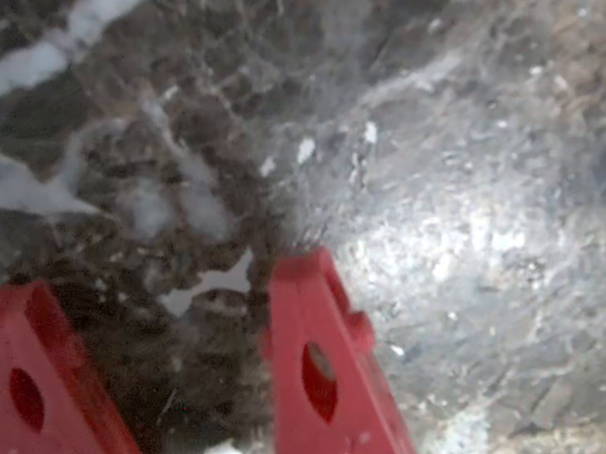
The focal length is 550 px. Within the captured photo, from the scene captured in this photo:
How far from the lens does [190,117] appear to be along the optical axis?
0.09 meters

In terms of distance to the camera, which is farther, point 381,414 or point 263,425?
point 263,425

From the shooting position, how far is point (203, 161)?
9.4 centimetres

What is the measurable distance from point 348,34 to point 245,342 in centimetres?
5.6

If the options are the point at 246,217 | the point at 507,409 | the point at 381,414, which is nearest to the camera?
the point at 381,414

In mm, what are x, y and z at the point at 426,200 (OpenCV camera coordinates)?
(22, -5, 103)

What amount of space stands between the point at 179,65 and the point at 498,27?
5.4 centimetres

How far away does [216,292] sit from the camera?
10.2 cm

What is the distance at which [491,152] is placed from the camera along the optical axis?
0.335ft

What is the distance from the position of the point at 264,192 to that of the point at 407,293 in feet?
0.11

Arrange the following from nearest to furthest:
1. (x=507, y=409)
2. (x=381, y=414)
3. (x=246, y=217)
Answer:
1. (x=381, y=414)
2. (x=246, y=217)
3. (x=507, y=409)

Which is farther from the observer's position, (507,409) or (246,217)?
(507,409)

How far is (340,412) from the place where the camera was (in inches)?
3.08

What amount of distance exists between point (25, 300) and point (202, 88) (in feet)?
0.14

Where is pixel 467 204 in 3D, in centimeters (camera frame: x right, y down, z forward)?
(3.0, -0.4, 10.5)

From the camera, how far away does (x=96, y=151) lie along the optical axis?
0.297 ft

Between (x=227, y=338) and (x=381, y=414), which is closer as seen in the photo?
(x=381, y=414)

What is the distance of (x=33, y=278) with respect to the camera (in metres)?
0.10

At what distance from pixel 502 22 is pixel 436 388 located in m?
0.07

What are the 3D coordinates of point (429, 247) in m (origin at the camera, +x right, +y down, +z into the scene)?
(0.024, 0.004, 0.106)

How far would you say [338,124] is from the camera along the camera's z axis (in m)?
0.10

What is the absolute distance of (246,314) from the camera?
105 mm

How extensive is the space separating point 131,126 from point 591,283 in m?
0.09
